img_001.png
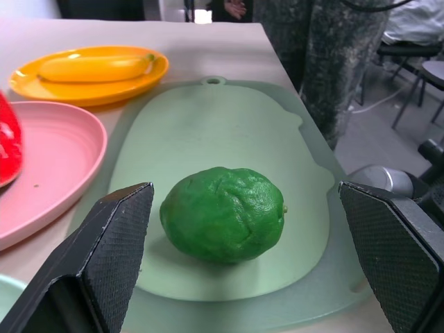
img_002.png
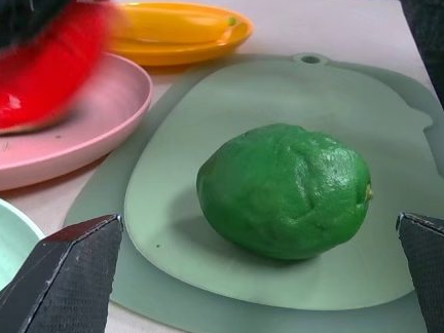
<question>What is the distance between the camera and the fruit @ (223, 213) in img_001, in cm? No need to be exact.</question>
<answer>About 13 cm.</answer>
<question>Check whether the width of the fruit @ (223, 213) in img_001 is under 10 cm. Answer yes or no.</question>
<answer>Yes.</answer>
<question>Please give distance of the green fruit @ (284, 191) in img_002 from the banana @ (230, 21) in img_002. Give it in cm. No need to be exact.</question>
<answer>About 34 cm.</answer>
